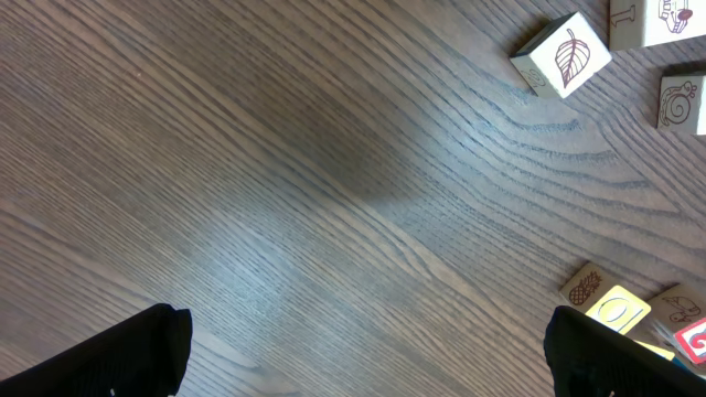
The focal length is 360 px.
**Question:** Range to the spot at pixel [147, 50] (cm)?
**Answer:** 21.8 centimetres or so.

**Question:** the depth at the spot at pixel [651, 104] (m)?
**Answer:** Close to 0.210 metres.

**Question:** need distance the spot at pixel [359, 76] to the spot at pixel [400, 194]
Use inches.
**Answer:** Somewhere around 3.1 inches.

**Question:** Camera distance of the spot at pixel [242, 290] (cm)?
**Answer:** 26.5 centimetres.

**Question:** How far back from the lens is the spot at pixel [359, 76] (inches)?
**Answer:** Around 8.5 inches.

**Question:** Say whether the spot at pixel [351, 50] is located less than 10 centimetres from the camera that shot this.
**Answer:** Nope.

